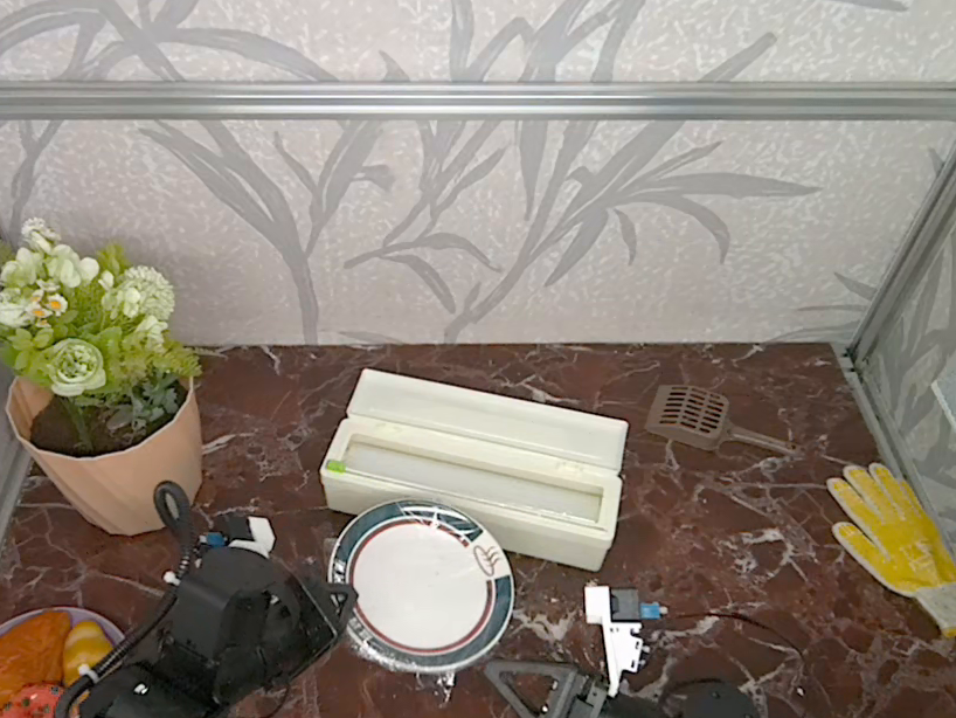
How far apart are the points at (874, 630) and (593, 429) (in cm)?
38.0
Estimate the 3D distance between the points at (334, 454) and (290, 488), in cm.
9.9
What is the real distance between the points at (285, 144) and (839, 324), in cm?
82.4
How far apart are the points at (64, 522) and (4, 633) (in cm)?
16.0
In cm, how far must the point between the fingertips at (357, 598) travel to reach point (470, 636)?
11.3
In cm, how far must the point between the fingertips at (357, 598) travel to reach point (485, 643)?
12.8
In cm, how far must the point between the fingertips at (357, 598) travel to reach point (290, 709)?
17.8
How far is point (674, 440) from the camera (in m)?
1.131
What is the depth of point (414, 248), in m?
1.151
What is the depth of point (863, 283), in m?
1.186
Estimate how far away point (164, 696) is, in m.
0.593
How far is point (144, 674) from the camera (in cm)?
61.2
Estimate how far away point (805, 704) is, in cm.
90.1
